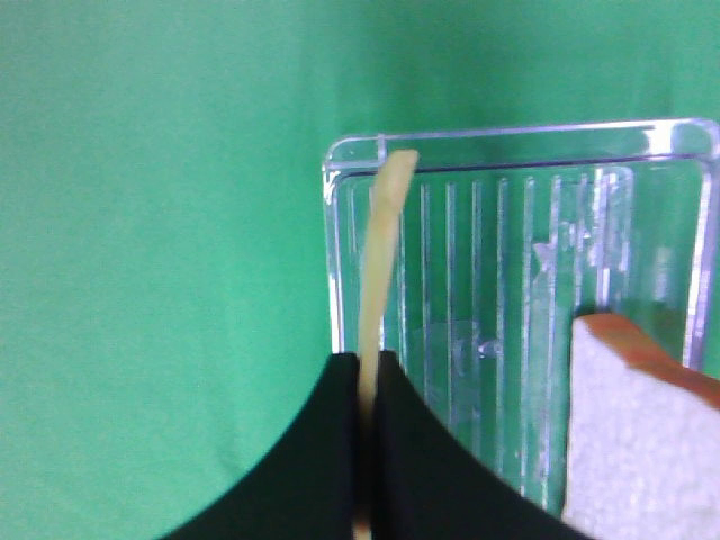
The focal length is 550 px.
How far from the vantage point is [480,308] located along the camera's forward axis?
0.252 metres

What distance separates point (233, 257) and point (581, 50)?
0.556 feet

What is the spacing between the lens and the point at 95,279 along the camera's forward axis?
0.249m

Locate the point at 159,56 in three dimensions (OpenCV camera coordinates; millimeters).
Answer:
(-81, -77, 227)

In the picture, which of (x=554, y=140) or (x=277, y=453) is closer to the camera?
(x=277, y=453)

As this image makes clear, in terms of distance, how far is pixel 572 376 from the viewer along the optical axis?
249 mm

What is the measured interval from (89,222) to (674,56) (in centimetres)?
25.4

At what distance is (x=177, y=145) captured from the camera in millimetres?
236

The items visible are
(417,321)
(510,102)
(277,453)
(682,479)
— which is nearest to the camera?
(277,453)

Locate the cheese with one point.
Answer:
[383, 248]

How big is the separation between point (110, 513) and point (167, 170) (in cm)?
17.2

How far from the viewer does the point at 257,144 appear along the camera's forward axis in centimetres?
23.5

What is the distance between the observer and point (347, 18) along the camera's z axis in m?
0.225

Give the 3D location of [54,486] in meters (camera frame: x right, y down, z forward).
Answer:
(-0.147, 0.117, 0.271)

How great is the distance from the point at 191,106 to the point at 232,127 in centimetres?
1.8

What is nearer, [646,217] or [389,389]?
[389,389]

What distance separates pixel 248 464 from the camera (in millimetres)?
269

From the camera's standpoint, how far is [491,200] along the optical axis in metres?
0.241
